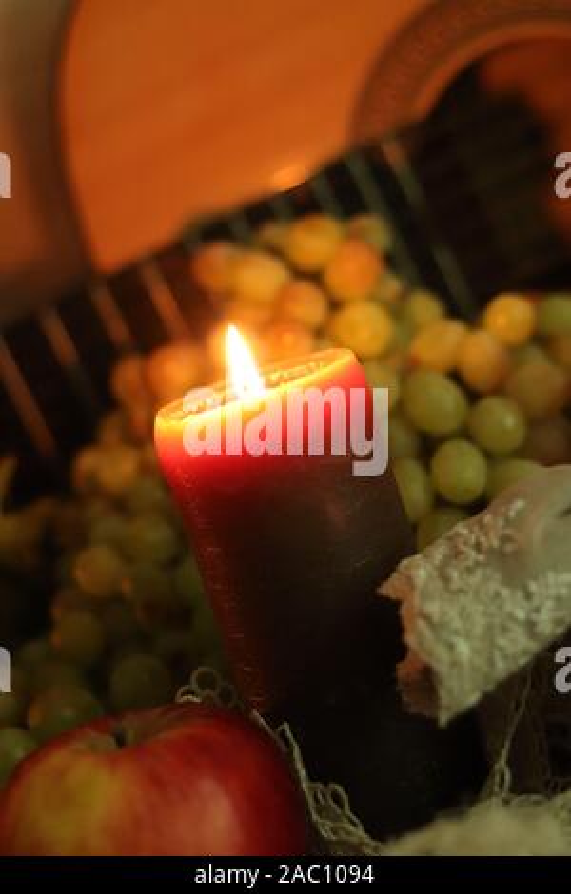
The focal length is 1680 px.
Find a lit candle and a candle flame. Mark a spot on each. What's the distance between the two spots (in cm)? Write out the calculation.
Lit candle: pixel (309, 573), depth ≈ 40.3 cm
Candle flame: pixel (242, 368), depth ≈ 41.1 cm
Offset across the image ≈ 5.2 cm
Depth offset = 41.1 − 40.3 = 0.8 cm
Total distance = √(offset across the image² + depth offset²) = √(5.2² + 0.8²) = 5.3 cm
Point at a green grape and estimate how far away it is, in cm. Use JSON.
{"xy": [61, 710], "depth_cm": 46.8}
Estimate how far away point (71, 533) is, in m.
0.581
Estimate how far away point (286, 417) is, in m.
0.398
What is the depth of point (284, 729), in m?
0.411
